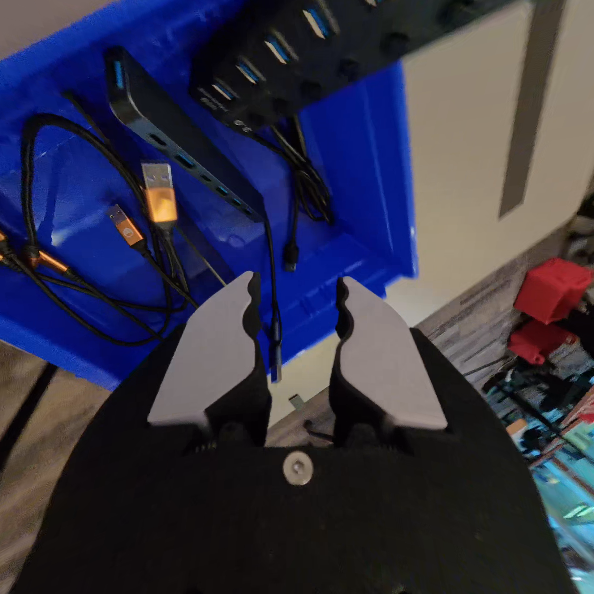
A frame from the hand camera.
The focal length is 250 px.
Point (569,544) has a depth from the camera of four hundred nineteen centimetres.
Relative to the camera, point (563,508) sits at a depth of four hundred thirty-seven centimetres.
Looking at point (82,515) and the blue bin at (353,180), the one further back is the blue bin at (353,180).
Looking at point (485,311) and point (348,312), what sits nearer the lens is point (348,312).
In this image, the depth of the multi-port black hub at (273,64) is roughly twelve centimetres.
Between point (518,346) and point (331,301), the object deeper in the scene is point (518,346).
